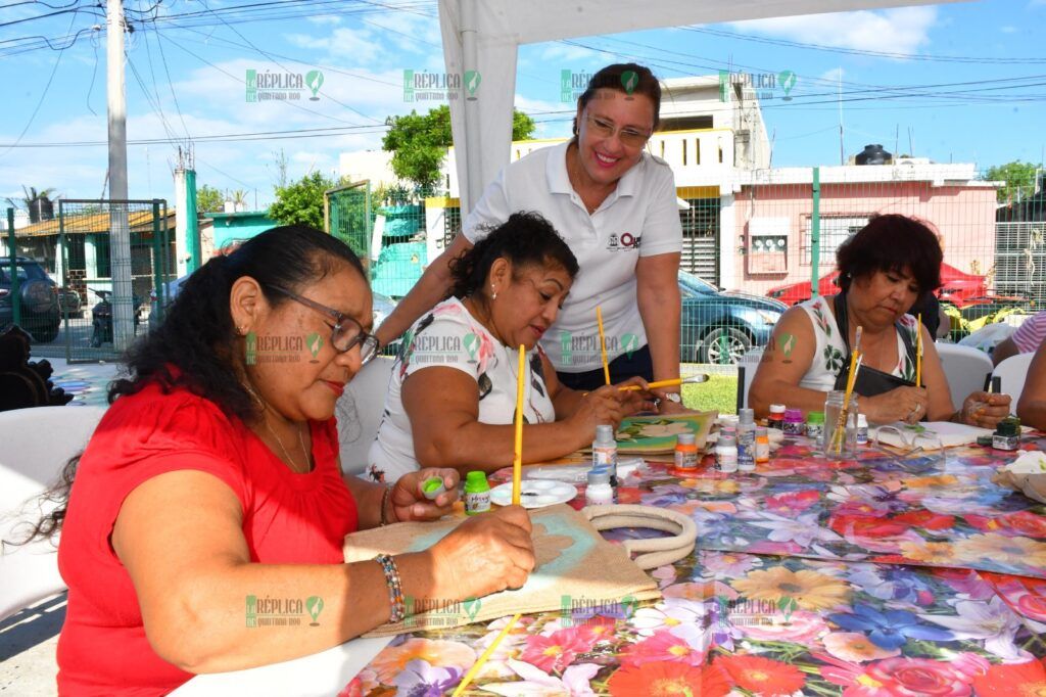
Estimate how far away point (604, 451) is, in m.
1.798
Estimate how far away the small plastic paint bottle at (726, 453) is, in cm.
194.6
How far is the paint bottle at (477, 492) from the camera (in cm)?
157.1
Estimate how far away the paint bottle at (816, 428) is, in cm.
235.4
